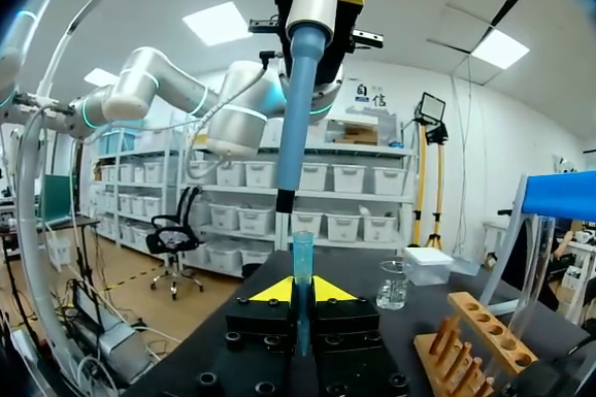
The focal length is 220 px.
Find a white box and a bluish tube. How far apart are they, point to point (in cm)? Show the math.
White box: at (349, 175), depth: about 180.5 cm
Bluish tube: at (307, 36), depth: about 8.1 cm
Offset in the image plane: about 39.7 cm
Depth offset = 180.5 - 8.1 = 172.4 cm
Distance = sqrt(offset in the image plane^2 + depth offset^2) = sqrt(39.7^2 + 172.4^2) = 176.9 cm
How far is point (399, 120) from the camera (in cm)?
220.6
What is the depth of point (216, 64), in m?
2.426
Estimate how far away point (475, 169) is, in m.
2.071
